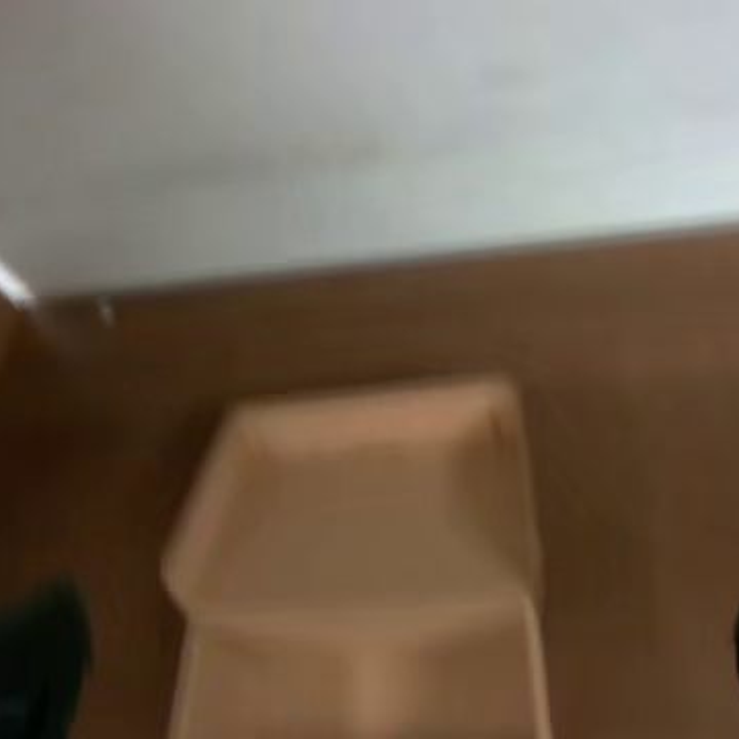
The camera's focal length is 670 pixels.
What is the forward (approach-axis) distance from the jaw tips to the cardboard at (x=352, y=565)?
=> 29.8 cm.
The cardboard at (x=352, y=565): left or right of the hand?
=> Left.
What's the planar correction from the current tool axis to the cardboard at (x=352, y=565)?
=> Left: 5.1 cm, then down: 26.4 cm.
